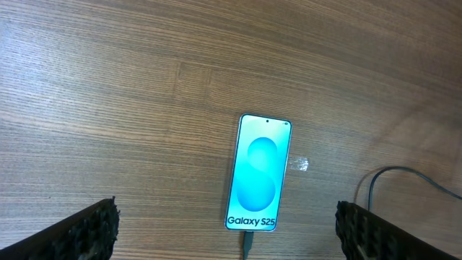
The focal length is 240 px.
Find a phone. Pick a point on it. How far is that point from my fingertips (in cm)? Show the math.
Where the fingertips would meet: at (229, 213), depth: about 9.5 cm
Phone: at (265, 132), depth: about 29.5 cm
Forward = object depth - fingertip depth = 29.5 - 9.5 = 20.0 cm
Right of the fingertips: about 4.3 cm
Down from the fingertips: about -3.1 cm
Straight-line distance = sqrt(forward^2 + right^2 + down^2) = sqrt(20.0^2 + 4.3^2 + (-3.1)^2) = 20.7 cm
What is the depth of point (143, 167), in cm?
26.6
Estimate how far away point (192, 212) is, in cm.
28.4
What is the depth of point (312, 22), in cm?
31.3
